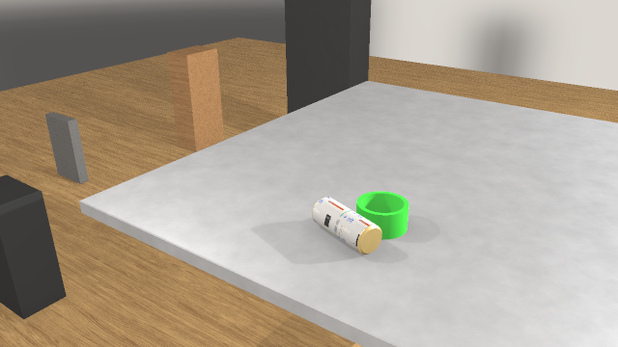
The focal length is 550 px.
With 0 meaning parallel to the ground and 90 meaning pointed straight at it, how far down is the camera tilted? Roughly 24 deg.
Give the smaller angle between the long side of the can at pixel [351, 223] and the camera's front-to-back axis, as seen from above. Roughly 35 deg.
